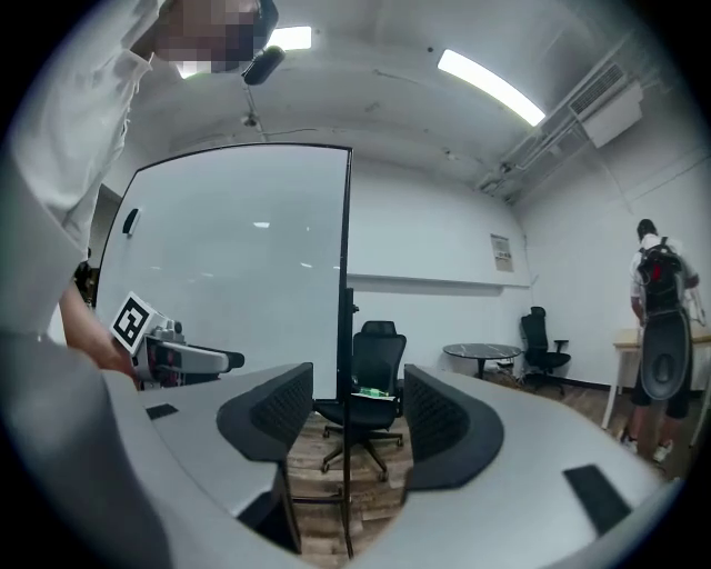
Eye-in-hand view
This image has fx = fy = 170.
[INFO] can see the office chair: YES
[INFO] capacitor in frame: NO
